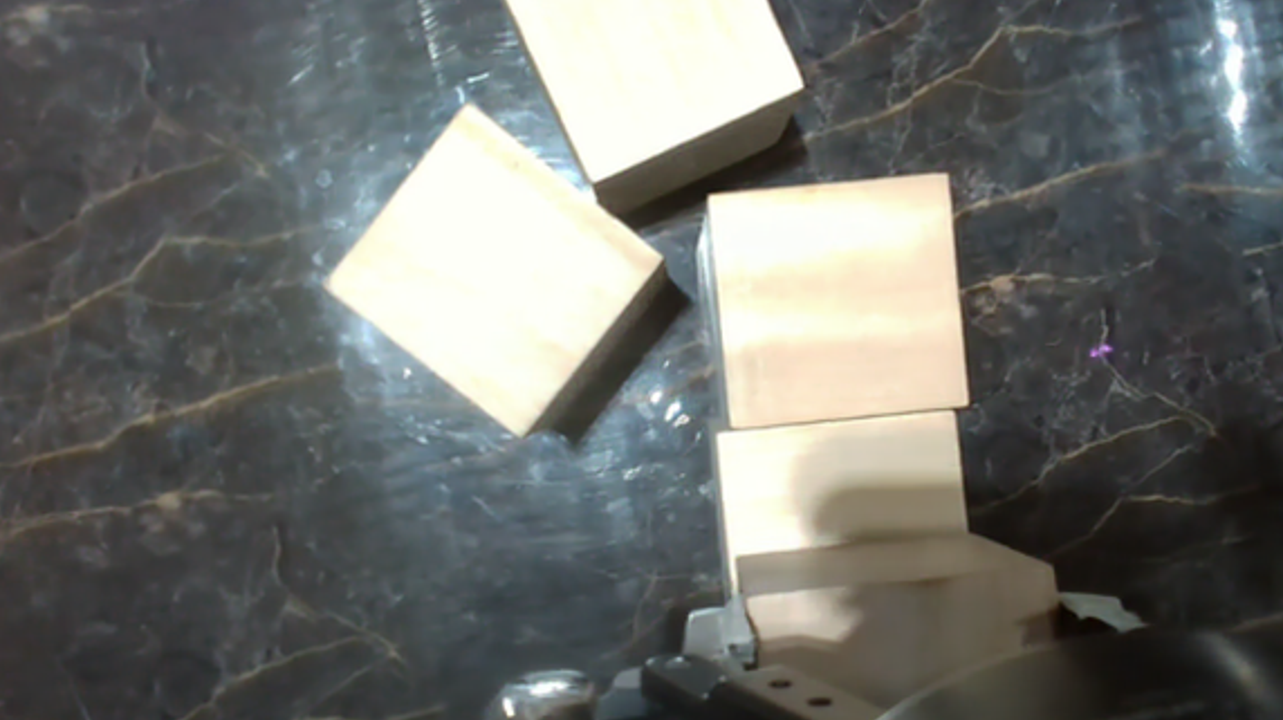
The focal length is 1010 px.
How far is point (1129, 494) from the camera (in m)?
0.313
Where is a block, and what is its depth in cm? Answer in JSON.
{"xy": [503, 279], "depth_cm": 24.7}
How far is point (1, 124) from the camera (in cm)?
29.7
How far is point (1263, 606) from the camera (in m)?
0.315
